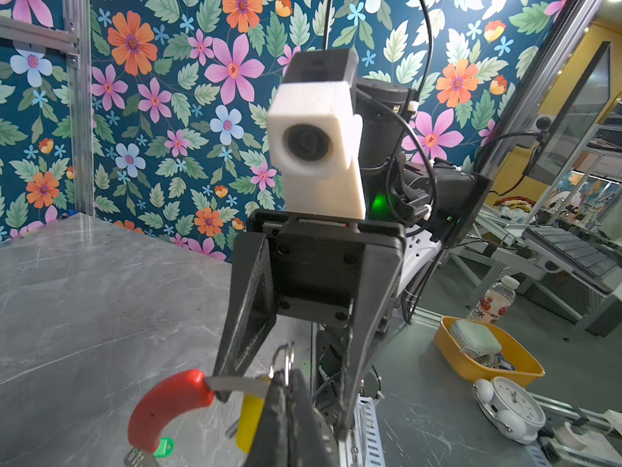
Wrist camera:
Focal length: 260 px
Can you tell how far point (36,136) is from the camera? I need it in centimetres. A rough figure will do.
approximately 55cm
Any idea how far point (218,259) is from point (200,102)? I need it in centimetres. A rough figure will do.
approximately 39cm
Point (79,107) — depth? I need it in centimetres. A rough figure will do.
approximately 62cm
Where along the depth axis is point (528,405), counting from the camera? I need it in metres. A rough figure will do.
approximately 0.61m
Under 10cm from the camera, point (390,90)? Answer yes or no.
no
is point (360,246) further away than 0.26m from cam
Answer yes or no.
no
